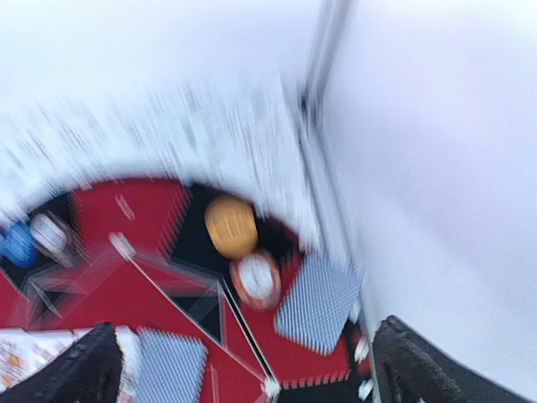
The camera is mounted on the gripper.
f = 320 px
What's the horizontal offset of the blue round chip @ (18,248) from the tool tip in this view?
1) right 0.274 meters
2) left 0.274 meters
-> 2) left 0.274 meters
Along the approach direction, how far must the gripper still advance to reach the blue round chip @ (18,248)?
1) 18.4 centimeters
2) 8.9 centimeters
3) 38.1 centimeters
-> 1) 18.4 centimeters
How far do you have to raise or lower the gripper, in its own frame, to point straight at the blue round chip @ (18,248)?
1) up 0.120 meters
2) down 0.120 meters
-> 2) down 0.120 meters
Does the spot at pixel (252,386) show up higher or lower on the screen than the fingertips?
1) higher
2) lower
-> 2) lower
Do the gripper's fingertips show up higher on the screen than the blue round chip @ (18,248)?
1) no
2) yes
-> 1) no
